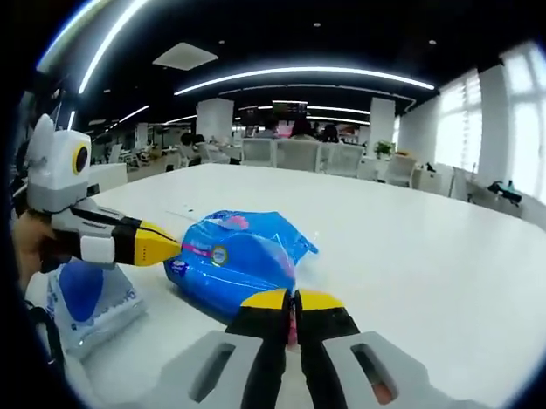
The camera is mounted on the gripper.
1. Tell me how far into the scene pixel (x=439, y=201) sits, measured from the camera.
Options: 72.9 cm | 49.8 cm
49.8 cm
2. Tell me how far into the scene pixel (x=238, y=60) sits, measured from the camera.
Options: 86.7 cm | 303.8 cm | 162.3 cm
303.8 cm
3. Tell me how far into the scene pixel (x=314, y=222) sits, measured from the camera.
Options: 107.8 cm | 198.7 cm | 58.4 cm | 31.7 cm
31.7 cm
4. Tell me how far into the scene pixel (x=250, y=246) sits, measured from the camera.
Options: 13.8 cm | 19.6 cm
13.8 cm
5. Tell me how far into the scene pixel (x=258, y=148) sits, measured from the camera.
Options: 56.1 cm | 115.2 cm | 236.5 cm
236.5 cm
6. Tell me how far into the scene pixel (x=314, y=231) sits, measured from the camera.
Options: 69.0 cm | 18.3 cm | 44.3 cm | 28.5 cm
28.5 cm
